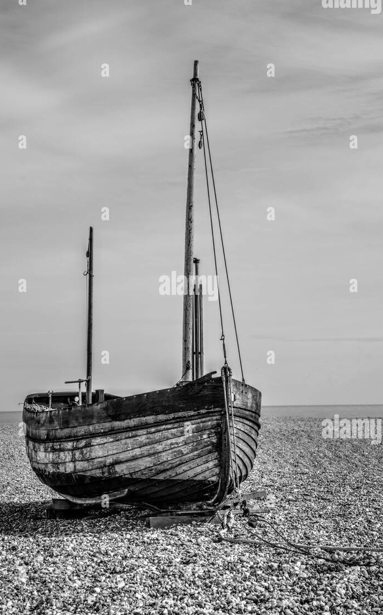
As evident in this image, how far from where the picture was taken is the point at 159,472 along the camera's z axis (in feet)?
38.7

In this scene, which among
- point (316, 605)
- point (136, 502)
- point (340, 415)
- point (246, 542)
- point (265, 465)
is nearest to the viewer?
point (316, 605)

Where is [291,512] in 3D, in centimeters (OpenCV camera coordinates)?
(211, 433, 1319)

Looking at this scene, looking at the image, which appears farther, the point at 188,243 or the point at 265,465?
the point at 265,465

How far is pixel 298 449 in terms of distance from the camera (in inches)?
1084

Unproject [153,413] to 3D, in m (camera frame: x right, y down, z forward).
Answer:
(-0.71, 2.00, 11.75)

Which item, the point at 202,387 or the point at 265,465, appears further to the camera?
the point at 265,465

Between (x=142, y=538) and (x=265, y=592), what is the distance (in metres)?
3.30

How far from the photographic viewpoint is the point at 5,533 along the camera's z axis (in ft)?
38.9

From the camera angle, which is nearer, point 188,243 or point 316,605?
point 316,605

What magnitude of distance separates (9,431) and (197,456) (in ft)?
114

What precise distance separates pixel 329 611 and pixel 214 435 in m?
4.78

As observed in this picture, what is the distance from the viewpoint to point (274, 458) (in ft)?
78.8

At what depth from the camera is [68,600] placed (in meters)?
7.80

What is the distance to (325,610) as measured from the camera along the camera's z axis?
289 inches

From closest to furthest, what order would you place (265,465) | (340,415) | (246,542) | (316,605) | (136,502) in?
(316,605) → (246,542) → (136,502) → (265,465) → (340,415)

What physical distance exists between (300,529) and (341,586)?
3.48 metres

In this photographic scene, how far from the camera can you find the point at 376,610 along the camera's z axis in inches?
289

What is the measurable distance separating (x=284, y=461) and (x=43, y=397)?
32.3 feet

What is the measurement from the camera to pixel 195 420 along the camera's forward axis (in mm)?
11719

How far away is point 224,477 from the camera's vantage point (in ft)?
38.9

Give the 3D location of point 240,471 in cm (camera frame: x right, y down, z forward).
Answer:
(97, 325, 1241)

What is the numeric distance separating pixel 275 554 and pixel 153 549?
1.95 metres
